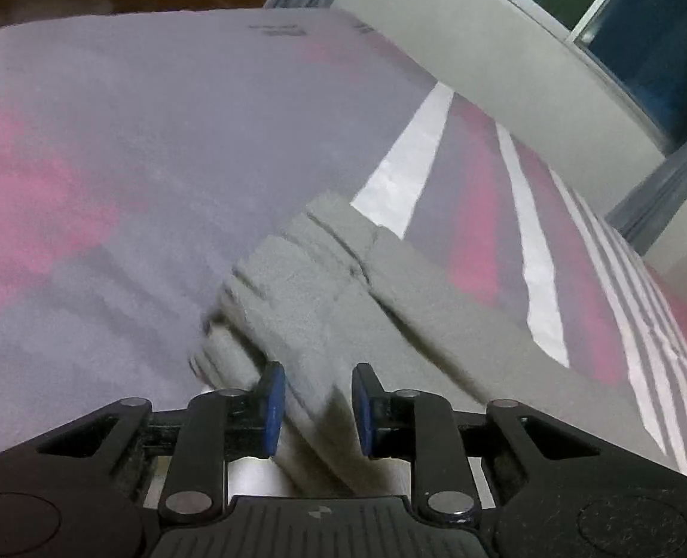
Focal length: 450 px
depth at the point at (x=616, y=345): 457 mm.
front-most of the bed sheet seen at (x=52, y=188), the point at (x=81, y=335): The point at (x=81, y=335).
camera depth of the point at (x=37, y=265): 156 mm.
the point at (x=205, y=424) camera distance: 86 mm.
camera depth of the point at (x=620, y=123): 1549 mm.
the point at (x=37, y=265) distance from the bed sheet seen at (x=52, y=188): 51 mm.
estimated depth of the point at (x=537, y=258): 475 mm.
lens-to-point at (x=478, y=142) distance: 714 mm.
